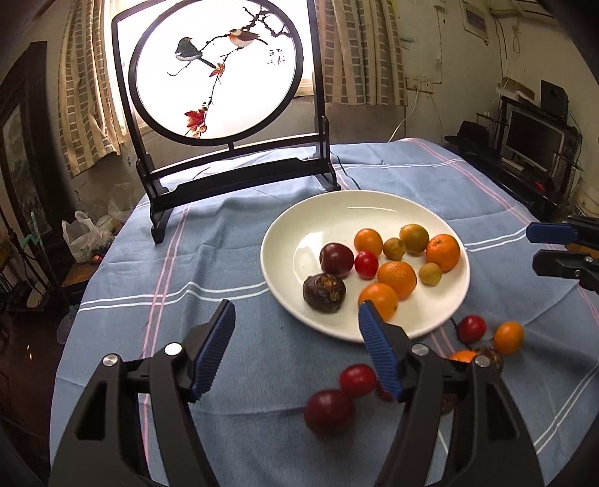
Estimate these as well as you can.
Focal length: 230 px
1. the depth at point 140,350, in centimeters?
20 centimeters from the camera.
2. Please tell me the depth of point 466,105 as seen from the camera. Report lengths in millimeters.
Close to 923 millimeters.
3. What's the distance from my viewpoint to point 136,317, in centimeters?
The depth is 24 centimeters.
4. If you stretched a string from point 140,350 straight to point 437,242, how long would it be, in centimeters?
Looks like 37 centimeters.
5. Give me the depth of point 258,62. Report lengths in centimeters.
I'd say 29 centimeters.
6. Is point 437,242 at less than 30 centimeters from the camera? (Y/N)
Y
